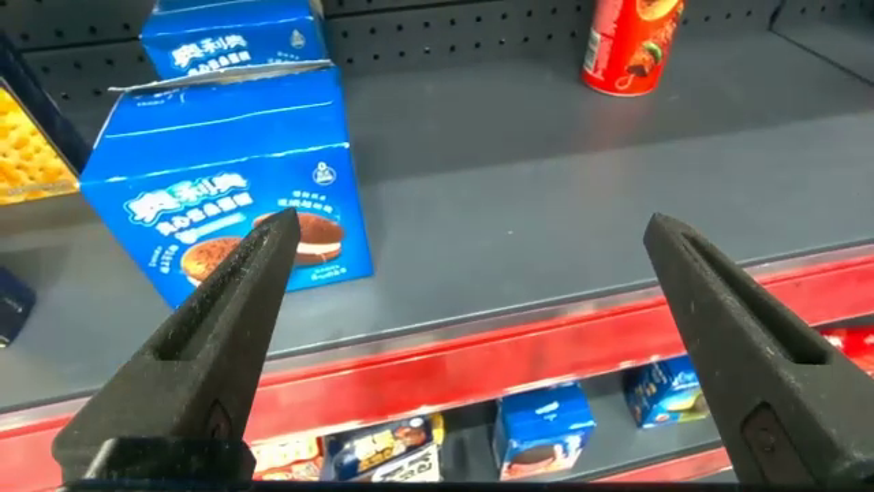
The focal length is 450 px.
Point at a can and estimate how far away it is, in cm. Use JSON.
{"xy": [635, 25], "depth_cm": 34.3}
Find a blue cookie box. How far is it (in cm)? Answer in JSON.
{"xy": [544, 416], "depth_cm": 48.1}
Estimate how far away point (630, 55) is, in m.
0.360
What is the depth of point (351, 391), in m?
0.220
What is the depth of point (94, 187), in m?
0.180
